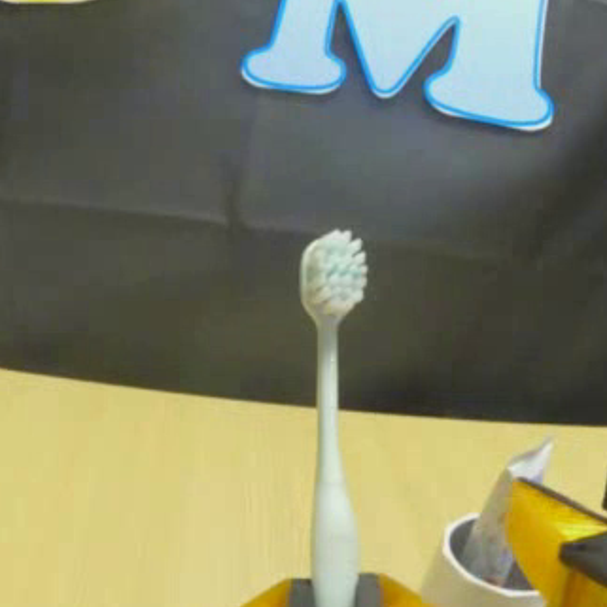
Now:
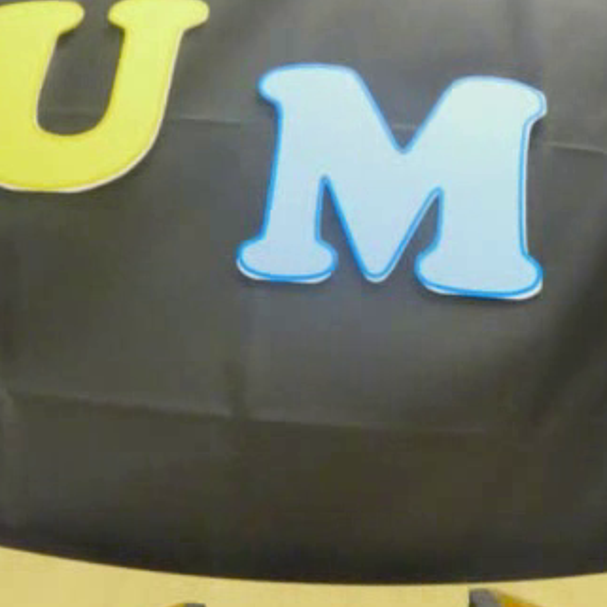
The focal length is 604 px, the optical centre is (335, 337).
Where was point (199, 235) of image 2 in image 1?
[204, 46]
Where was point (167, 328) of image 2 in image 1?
[164, 137]
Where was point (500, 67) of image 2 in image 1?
out of view
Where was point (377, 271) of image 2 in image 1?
[385, 87]
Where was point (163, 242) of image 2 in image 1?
[166, 53]
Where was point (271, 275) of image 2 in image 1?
[276, 83]
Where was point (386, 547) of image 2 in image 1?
[369, 374]
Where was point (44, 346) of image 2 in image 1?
[35, 157]
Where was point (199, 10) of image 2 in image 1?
out of view
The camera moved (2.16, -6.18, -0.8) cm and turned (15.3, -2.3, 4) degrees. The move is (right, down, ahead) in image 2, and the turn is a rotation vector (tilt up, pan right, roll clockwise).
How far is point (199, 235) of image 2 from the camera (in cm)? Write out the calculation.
Same point in image 1: (204, 46)
Lens distortion: too large to triangulate
Estimated depth ≈ 78.5 cm
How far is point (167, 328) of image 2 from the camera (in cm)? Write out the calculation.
Same point in image 1: (164, 137)
Lens distortion: too large to triangulate
Estimated depth ≈ 78.6 cm
